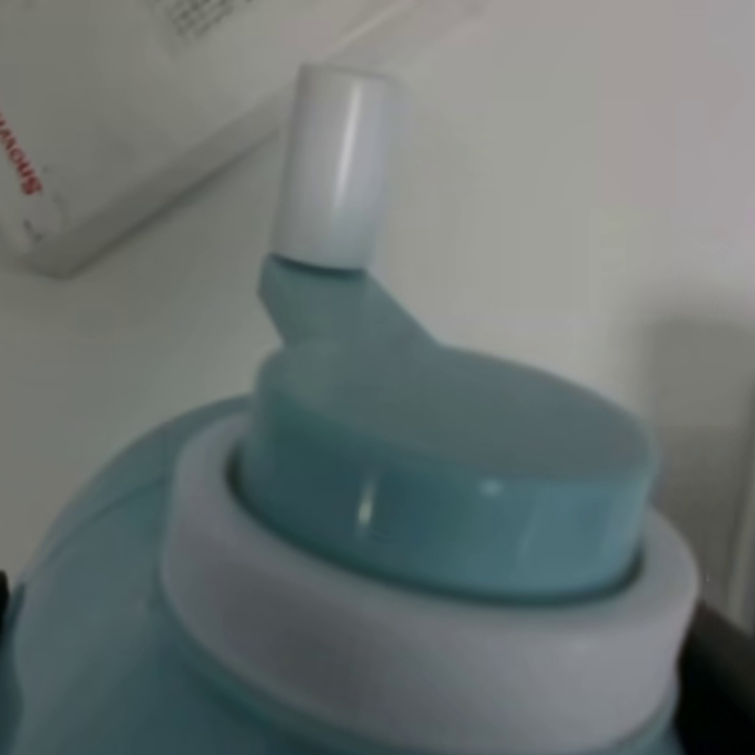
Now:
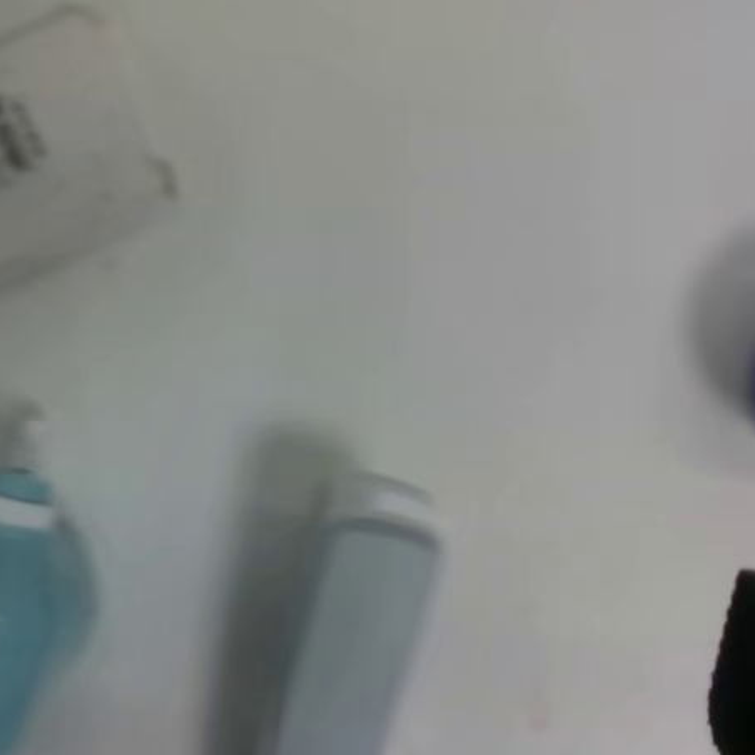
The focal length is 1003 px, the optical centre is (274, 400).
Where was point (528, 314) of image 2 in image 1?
out of view
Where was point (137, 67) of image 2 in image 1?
out of view
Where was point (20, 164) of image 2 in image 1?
out of view
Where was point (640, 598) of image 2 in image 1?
out of view
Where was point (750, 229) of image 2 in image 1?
out of view
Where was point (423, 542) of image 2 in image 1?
out of view
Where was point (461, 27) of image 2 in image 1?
out of view
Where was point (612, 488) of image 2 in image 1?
out of view
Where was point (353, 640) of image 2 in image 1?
out of view
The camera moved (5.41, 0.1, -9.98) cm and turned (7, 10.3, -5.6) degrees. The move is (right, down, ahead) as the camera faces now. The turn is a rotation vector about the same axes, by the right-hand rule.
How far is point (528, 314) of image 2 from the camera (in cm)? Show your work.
Match in image 1: out of view, so can't triangulate
Depth by eye ~ 39.0 cm
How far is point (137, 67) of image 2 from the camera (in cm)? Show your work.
Match in image 1: out of view, so can't triangulate
Depth by eye ~ 40.3 cm
